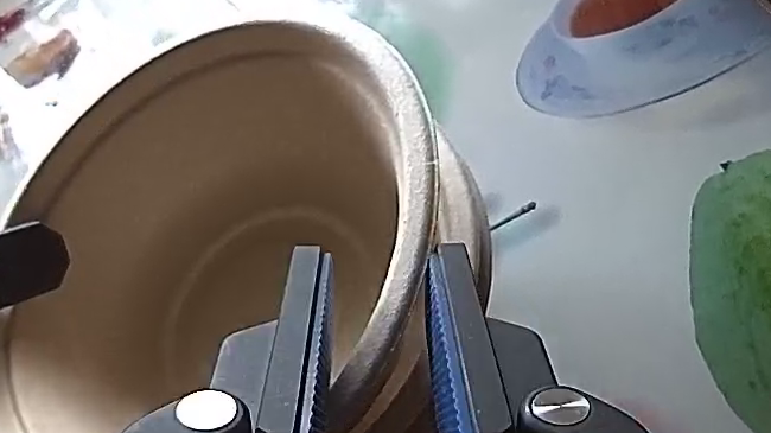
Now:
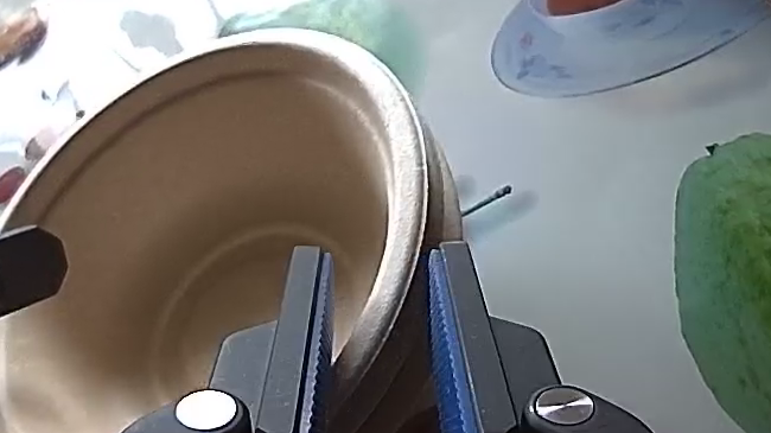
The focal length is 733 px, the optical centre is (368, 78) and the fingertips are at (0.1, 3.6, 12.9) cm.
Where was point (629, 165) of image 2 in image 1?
[647, 182]
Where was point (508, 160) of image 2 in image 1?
[533, 178]
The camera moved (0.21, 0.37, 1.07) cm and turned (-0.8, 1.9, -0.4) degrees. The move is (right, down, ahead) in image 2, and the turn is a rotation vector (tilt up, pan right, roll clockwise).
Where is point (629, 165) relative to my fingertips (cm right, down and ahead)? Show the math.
Match in image 1: (647, 182)
Lens distortion: too large to triangulate
Depth: about 18.9 cm
Right of the camera: about 7.1 cm
Down from the camera: about 2.4 cm
Offset = (right, down, depth) - fingertips = (7.1, 2.4, 18.9) - (0.1, 3.6, 12.9) = (7.0, -1.2, 6.0) cm
Is that point where the fingertips would close? no
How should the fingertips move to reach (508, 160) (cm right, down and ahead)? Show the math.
Match in image 1: (533, 178)
Lens distortion: small
Without the rotation = (533, 178) rotated by (0.8, -1.9, 0.4) degrees = (507, 168)
Parallax in y = 168 - 160 = 8 px, too small to triangulate
Depth: about 20.7 cm
Right of the camera = (x - centre x) * depth / focal length = (508 - 368) * 20.7 / 733 = 4.0 cm
Down from the camera = (y - centre y) * depth / focal length = (160 - 78) * 20.7 / 733 = 2.3 cm
Offset = (right, down, depth) - fingertips = (4.0, 2.3, 20.7) - (0.1, 3.6, 12.9) = (3.9, -1.3, 7.8) cm
Is that point where the fingertips would close? no
